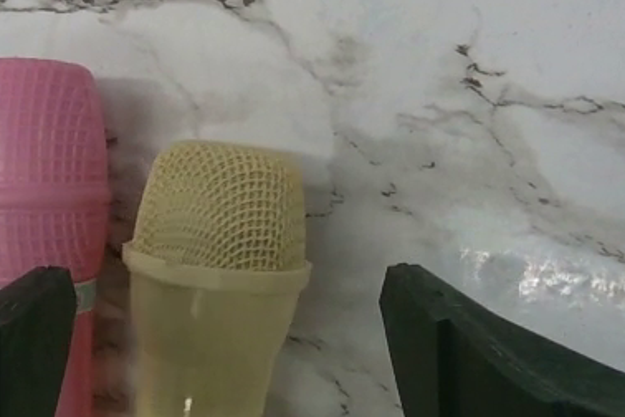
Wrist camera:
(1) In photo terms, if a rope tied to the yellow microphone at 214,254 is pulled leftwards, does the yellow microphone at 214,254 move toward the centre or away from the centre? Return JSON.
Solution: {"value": "away from the centre"}
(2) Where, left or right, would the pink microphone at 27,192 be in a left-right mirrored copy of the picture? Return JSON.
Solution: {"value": "right"}
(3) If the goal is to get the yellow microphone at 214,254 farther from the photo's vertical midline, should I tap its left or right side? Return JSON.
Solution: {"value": "right"}
